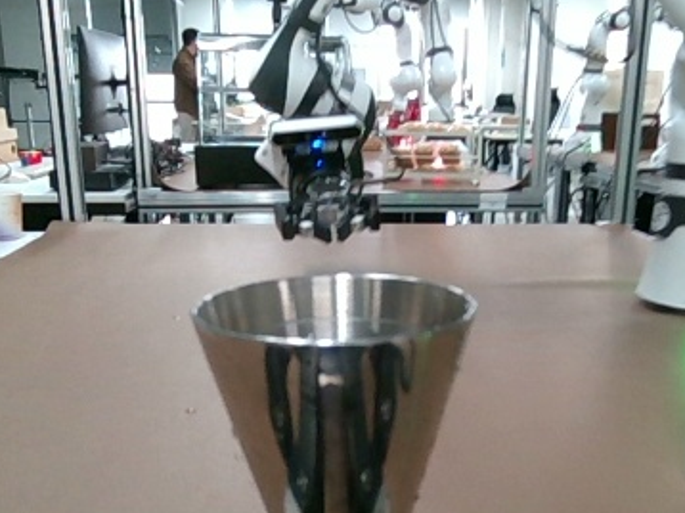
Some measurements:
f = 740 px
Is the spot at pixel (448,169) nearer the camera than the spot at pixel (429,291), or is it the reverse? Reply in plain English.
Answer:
The nearer one is the spot at pixel (429,291).
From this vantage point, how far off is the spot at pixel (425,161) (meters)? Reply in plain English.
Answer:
2.46 meters.
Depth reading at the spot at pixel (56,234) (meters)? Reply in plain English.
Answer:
1.47 meters.
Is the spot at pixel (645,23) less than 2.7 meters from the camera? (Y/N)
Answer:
Y
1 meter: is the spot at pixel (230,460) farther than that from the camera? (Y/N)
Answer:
N
